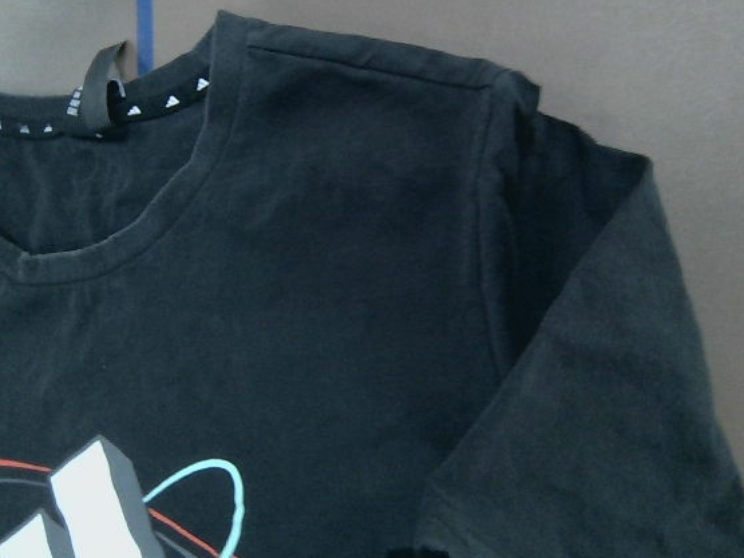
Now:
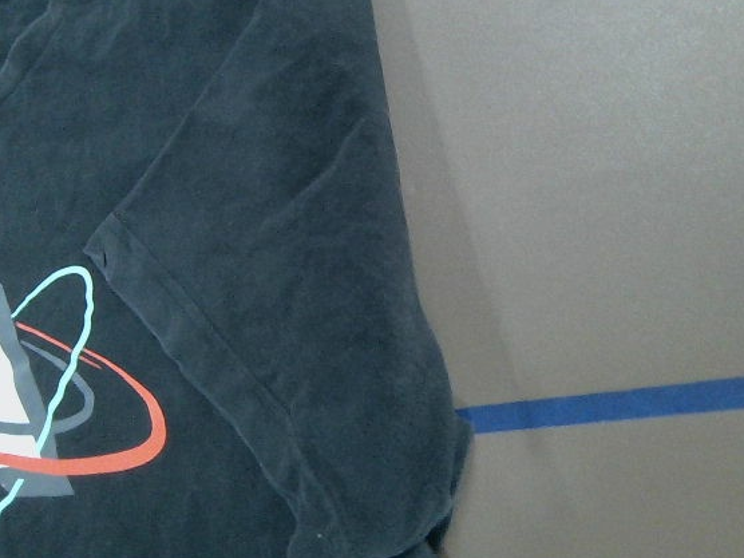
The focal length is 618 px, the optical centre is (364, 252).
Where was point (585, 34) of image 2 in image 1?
out of view
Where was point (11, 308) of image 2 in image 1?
[143, 491]
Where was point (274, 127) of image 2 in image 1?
[476, 358]
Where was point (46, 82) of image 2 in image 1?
[189, 242]
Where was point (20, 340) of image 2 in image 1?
[155, 531]
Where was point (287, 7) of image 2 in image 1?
[499, 228]
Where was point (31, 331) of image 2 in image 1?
[167, 522]
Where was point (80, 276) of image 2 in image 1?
[228, 472]
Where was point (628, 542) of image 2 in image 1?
out of view
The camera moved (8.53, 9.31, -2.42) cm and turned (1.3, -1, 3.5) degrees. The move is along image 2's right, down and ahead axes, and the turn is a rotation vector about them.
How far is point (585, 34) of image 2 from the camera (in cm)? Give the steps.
Same point in image 1: out of view, so can't triangulate
Estimated depth ≈ 22.7 cm
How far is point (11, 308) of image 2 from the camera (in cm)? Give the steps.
Same point in image 1: (143, 491)
Lens distortion: small
With the camera's turn undone = (143, 491) rotated by (-1.3, 1, -3.5) degrees = (169, 519)
Parallax in y = 519 - 308 = 211 px
Pixels from centre = 519 - 252 = 267 px
Depth = (focal length · move down - pixels from centre · move ahead) / parallax = (618 · 9.31 - 267 · (-2.42)) / 211 = (5753.58 - (-646.14)) / 211 = 6399.72 / 211 = 30.3 cm
